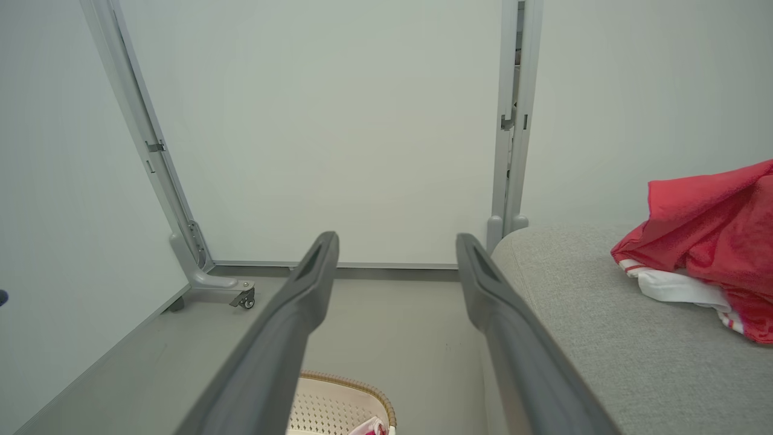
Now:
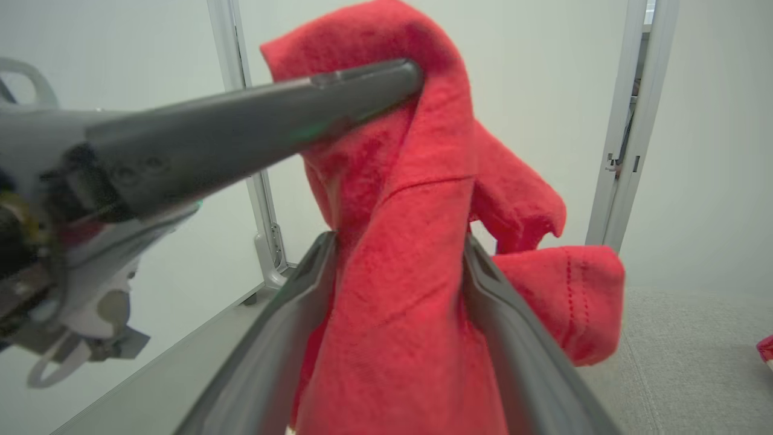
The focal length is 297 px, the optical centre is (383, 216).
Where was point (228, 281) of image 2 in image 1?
[146, 288]
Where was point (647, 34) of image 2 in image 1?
[522, 3]
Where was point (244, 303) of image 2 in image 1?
[169, 309]
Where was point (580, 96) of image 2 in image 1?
[472, 65]
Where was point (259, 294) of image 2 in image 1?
[187, 298]
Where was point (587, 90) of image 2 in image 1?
[477, 59]
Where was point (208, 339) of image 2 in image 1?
[133, 354]
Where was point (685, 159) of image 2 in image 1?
[562, 114]
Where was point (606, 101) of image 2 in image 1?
[494, 68]
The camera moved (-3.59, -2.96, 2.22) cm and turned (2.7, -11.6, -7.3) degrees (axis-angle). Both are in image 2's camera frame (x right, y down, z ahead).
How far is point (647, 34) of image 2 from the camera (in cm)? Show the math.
Match in image 1: (522, 3)
Lens distortion: too large to triangulate
Depth by eye ≈ 54.1 cm
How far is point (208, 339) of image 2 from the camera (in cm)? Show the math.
Match in image 1: (133, 354)
Lens distortion: too large to triangulate
Depth by eye ≈ 88.7 cm
